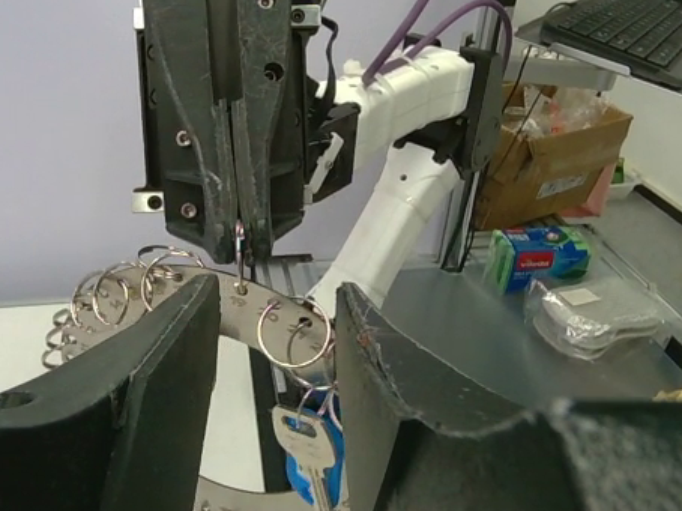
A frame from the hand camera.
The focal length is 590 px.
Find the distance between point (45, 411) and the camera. The depth is 6.6 cm.
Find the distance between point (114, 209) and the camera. The depth is 78.1 cm.
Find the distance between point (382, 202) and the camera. The depth is 56.0 cm.
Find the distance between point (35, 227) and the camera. The depth is 76.8 cm.
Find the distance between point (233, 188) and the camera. The depth is 20.1 cm.
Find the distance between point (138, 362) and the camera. The depth is 8.8 cm.
